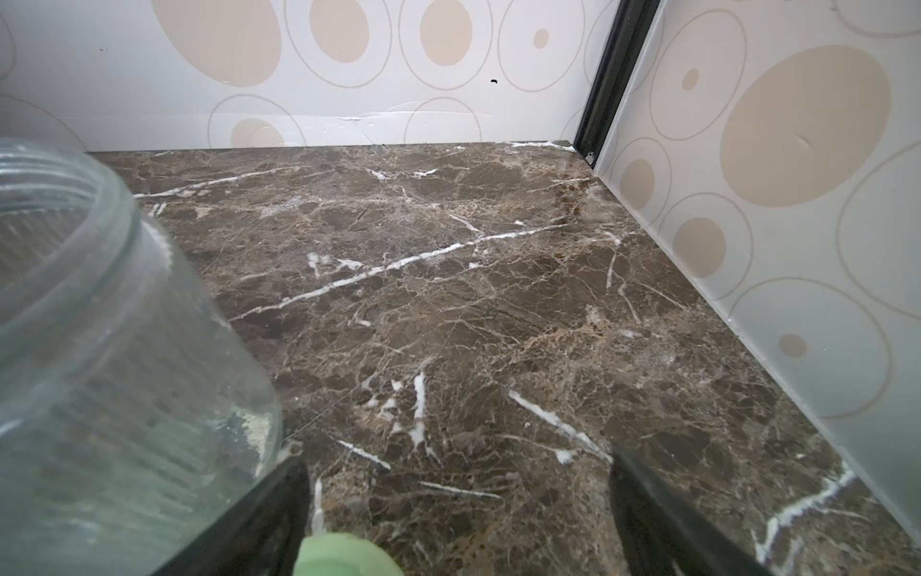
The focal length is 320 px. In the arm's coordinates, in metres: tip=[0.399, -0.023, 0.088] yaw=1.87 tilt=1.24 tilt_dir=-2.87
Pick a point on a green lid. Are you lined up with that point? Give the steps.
Green lid: pixel (334, 555)
Where the gripper would land if lowered vertically: (449, 527)
Error right in the picture ≈ -0.047 m
Error up in the picture ≈ -0.013 m
Picture right, in the arm's axes = (cos(yaw), sin(yaw)) = (cos(1.87), sin(1.87)) = (-0.295, 0.956)
Picture up, in the arm's axes = (-sin(yaw), cos(yaw)) = (-0.956, -0.295)
Move = error right × picture right + error up × picture up = -0.047 × (-0.295, 0.956) + (-0.013) × (-0.956, -0.295) = (0.026, -0.041) m
New position = tip + move = (0.399, -0.023) + (0.026, -0.041) = (0.425, -0.064) m
Length of the move = √(0.026² + (-0.041)²) = 0.049 m
Lined up (within 0.02 m)? 0.049 ≥ 0.02, so no
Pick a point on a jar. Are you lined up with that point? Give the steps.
Jar: pixel (142, 414)
Where the gripper would land if lowered vertically: (449, 527)
Error right in the picture ≈ -0.076 m
Error up in the picture ≈ 0.000 m
Picture right, in the arm's axes = (cos(yaw), sin(yaw)) = (cos(1.87), sin(1.87)) = (-0.295, 0.956)
Picture up, in the arm's axes = (-sin(yaw), cos(yaw)) = (-0.956, -0.295)
Move = error right × picture right + error up × picture up = -0.076 × (-0.295, 0.956) + 0.000 × (-0.956, -0.295) = (0.022, -0.073) m
New position = tip + move = (0.399, -0.023) + (0.022, -0.073) = (0.421, -0.096) m
Length of the move = √(0.022² + (-0.073)²) = 0.076 m
Lined up (within 0.02 m)? 0.076 ≥ 0.02, so no
